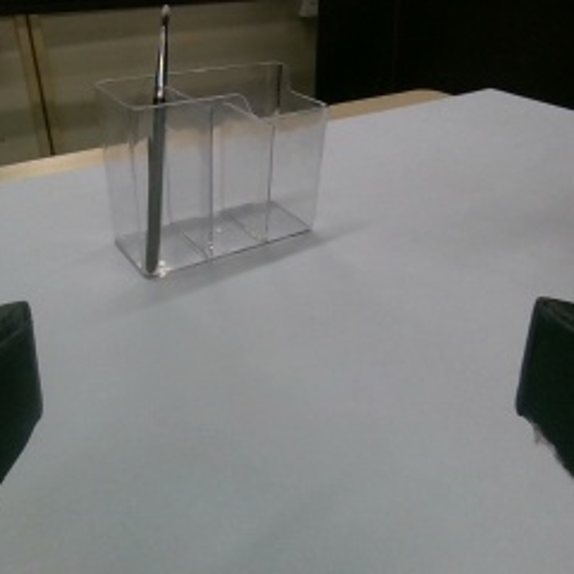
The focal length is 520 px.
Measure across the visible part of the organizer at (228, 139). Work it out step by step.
Real size ≈ 11.3 cm
Edges: (208, 71), (229, 251)
Apparent size = sqrt((229 - 208)^2 + (251 - 71)^2) = 181 px
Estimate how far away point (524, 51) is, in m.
1.158
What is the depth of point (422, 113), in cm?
59.1
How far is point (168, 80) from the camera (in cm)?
30.7
